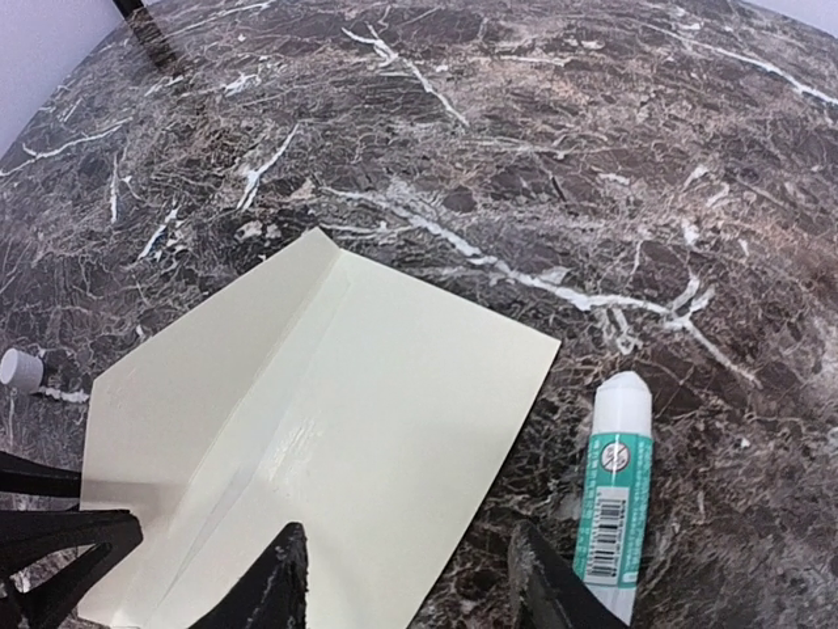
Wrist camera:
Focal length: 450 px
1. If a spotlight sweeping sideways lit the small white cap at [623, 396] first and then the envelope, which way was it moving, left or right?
Left.
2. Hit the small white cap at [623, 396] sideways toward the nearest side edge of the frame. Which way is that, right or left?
Right.
